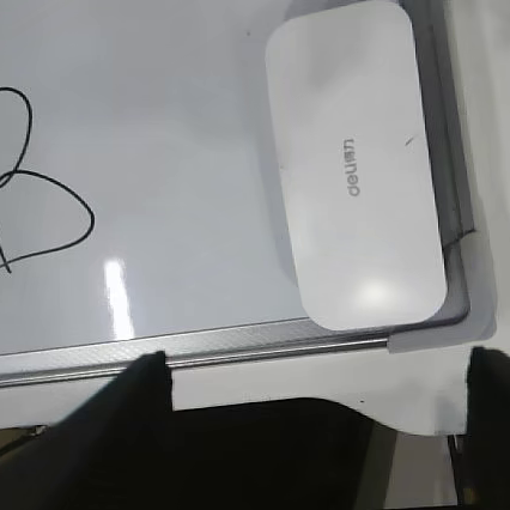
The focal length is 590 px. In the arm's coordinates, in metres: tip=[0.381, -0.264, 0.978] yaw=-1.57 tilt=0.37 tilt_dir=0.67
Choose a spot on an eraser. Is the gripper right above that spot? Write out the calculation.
Eraser: pixel (354, 168)
Where the gripper would land: (380, 287)
Error right in the picture ~ -0.011 m
Error up in the picture ~ 0.049 m
Picture right, in the arm's axes = (cos(yaw), sin(yaw)) = (cos(-1.57), sin(-1.57)) = (0.001, -1.000)
Picture up, in the arm's axes = (-sin(yaw), cos(yaw)) = (1.000, 0.001)
Move = error right * picture right + error up * picture up = -0.011 * (0.001, -1.000) + 0.049 * (1.000, 0.001) = (0.049, 0.011) m
New position = tip + move = (0.381, -0.264) + (0.049, 0.011) = (0.430, -0.253) m
Length of the move = sqrt(0.049**2 + 0.011**2) = 0.050 m
Lined up (within 0.02 m)? 0.050 >= 0.02, so no
